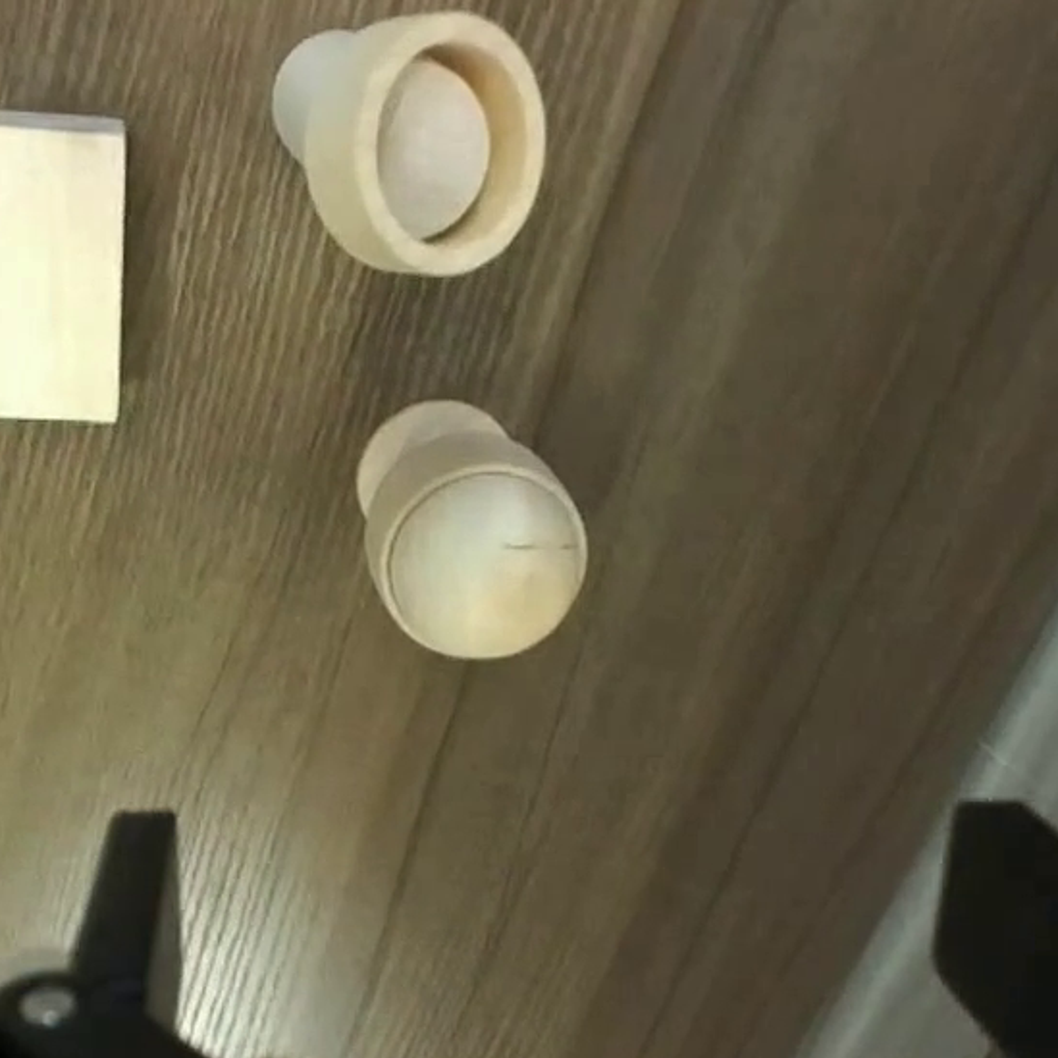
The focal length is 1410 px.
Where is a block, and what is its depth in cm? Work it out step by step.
Pixel: (56, 157)
Opposite edges: (52, 114), (52, 419)
Apparent span = 419 - 114 = 305 px
Physical span: about 6.3 cm
Depth = focal length * physical span / apparent span = 1410 * 6.3 / 305 = 29.1 cm
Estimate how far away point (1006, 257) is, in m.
0.350
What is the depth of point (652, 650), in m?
0.392
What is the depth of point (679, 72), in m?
0.322
